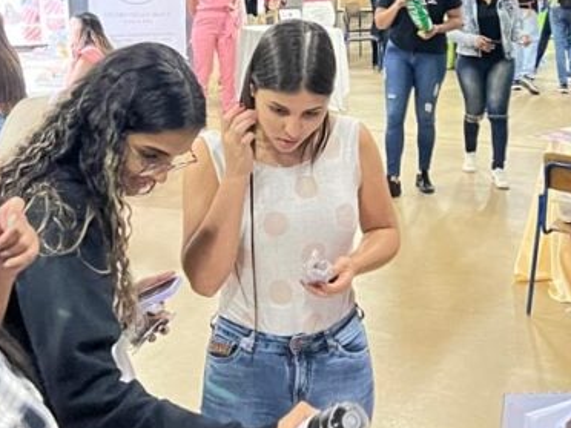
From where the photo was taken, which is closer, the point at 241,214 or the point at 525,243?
the point at 241,214

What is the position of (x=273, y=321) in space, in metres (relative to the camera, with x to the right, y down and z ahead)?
(-0.02, 0.21, 2.51)

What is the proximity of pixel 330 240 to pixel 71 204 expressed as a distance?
32.4 inches

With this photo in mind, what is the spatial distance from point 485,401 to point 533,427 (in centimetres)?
271

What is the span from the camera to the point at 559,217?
5685 millimetres

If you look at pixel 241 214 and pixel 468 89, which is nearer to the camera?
pixel 241 214

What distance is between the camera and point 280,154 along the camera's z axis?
8.26 ft

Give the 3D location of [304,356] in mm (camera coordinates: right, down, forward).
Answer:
(38, 284, 2500)

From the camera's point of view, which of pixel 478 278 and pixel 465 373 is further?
pixel 478 278

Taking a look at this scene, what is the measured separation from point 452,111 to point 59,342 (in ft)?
33.6

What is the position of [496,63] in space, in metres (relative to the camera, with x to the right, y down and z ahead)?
(1.29, -0.91, 7.71)

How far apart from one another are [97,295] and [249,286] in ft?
2.58

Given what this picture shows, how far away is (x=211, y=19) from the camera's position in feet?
33.6

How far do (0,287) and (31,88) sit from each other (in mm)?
5544

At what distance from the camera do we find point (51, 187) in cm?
183

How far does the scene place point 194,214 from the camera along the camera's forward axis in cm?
256

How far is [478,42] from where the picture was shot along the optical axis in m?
7.55

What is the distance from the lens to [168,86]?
6.23 ft

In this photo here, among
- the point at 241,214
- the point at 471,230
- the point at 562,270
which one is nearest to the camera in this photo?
the point at 241,214

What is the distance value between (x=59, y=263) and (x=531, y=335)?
385 cm

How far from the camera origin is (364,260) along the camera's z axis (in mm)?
2601

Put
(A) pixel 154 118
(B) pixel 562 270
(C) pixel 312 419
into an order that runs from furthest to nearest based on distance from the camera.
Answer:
(B) pixel 562 270 → (A) pixel 154 118 → (C) pixel 312 419

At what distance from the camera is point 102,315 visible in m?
1.76
